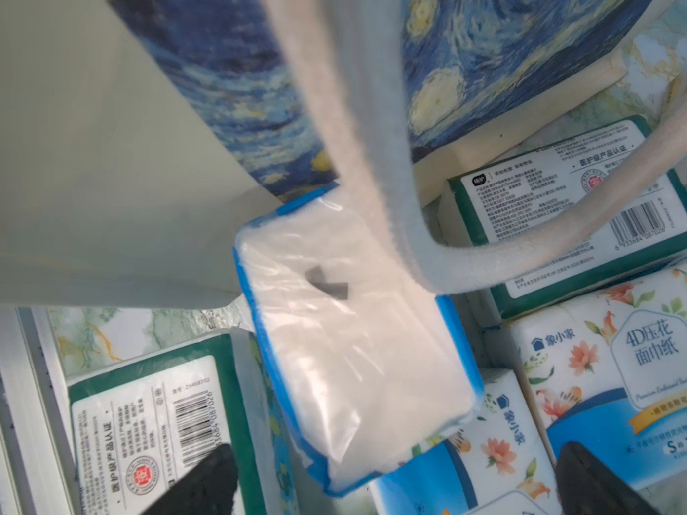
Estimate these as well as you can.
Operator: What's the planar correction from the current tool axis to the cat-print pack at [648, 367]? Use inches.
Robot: right by 5.4, down by 1.3
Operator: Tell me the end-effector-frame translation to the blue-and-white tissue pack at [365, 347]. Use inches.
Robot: left by 0.4, up by 0.5, forward by 1.3
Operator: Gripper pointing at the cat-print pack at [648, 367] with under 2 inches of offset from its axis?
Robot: no
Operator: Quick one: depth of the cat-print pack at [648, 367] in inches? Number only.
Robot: 7.0
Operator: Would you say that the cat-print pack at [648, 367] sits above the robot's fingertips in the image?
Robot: yes
